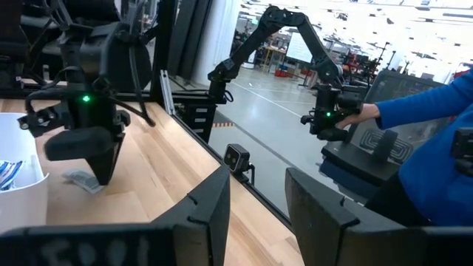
1. image from the wrist: is it up or down to get on the small packet seen at (79, 176)
Format: JSON
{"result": "down"}
2. remaining gripper advance to the small packet seen at (79, 176) in inches? A rough figure will do. Format: JSON
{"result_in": 8}
3. How deep is the blue-striped packet seen at (10, 168) relative to the fingertips, in the gripper's pointing direction in inches? A rough figure will do. Format: JSON
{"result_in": 7}
4. Relative to the gripper, is the blue-striped packet seen at (10, 168) on the left? Format: JSON
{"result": true}
5. Determine the left-right offset of the small packet seen at (79, 176) from the fingertips. (Unit: inches) A rough figure will do. Format: JSON Use signs: + is right.
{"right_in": -9}
